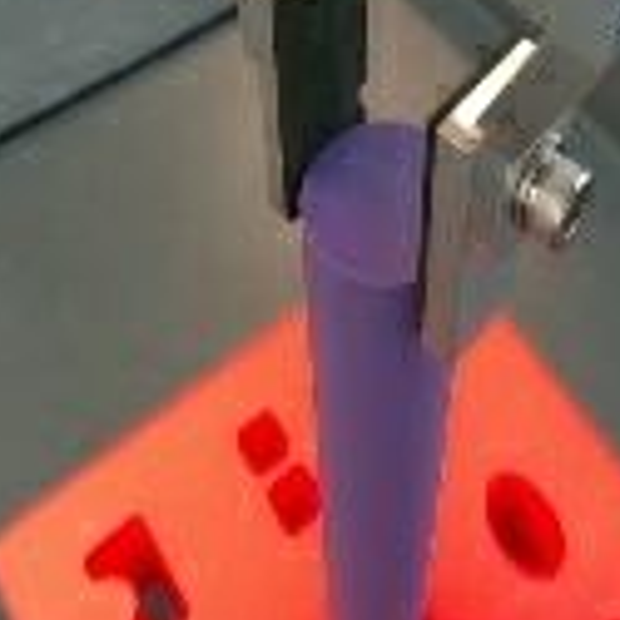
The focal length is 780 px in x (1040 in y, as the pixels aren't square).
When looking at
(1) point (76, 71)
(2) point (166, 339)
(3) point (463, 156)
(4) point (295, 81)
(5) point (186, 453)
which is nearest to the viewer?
(3) point (463, 156)

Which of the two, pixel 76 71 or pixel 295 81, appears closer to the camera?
pixel 295 81

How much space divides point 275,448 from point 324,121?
20.8 cm

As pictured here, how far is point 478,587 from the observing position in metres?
0.30

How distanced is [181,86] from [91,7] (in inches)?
2.56

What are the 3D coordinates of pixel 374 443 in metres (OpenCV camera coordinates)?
(0.014, 0.023, 0.172)

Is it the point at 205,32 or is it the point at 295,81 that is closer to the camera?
the point at 295,81

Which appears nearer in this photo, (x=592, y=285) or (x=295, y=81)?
(x=295, y=81)

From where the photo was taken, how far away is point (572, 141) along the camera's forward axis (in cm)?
48.2

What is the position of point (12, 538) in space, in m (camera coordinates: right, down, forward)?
(-0.119, 0.069, 0.309)

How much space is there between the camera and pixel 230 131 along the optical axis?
486mm

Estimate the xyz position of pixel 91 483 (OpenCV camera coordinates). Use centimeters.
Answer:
(-9.0, 5.4, 32.0)

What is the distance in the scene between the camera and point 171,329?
0.42m

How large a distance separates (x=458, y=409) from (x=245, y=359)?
96mm

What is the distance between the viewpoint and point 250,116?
19.39 inches

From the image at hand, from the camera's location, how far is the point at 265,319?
0.42 m

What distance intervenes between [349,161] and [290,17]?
2.7cm

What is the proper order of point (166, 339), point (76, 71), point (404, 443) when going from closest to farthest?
point (404, 443) → point (166, 339) → point (76, 71)

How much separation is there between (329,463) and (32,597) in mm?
166

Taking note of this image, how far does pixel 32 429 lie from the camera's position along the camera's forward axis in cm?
38.9

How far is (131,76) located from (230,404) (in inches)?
9.35

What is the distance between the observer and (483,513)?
31.1 centimetres

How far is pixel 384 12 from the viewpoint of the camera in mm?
540
